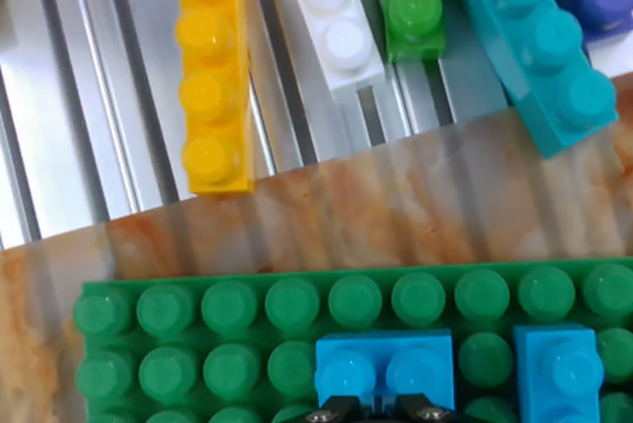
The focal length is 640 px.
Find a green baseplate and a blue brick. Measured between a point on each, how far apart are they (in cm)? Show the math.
Green baseplate: at (197, 367), depth ~ 32.7 cm
Blue brick: at (379, 362), depth ~ 29.5 cm
Gap in the image plane ~ 9.4 cm
Depth gap = 32.7 - 29.5 = 3.2 cm
Straight-line distance = sqrt(gap in the image plane**2 + depth gap**2) = sqrt(9.4**2 + 3.2**2) = 9.9 cm
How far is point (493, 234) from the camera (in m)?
0.357
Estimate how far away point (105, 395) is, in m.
0.319
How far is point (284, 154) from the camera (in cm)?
36.1
